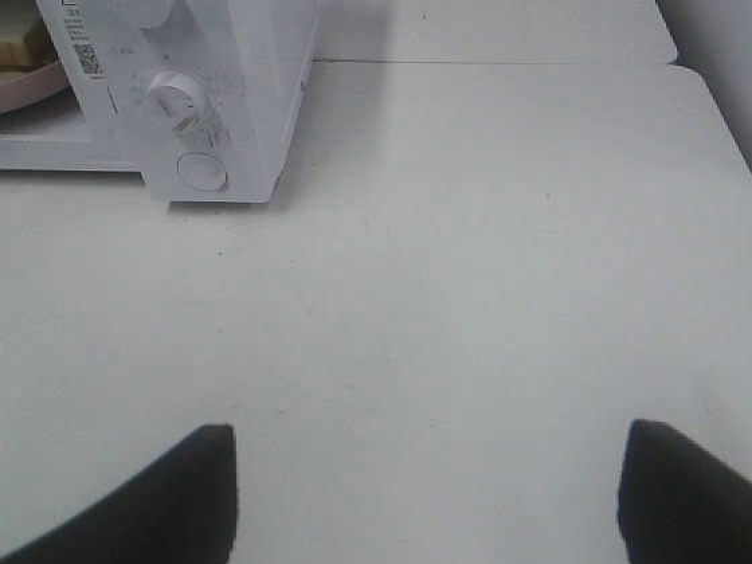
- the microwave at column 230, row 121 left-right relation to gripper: Left.
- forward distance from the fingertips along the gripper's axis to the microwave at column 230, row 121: 38 cm.
